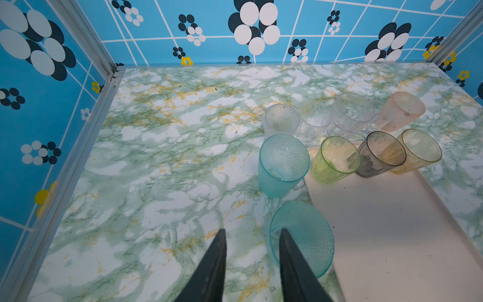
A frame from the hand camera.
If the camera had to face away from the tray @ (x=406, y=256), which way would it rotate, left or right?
left
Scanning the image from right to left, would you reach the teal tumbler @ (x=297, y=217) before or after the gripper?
before
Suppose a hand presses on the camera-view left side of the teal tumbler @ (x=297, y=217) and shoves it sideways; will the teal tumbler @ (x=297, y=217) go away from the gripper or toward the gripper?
away from the gripper
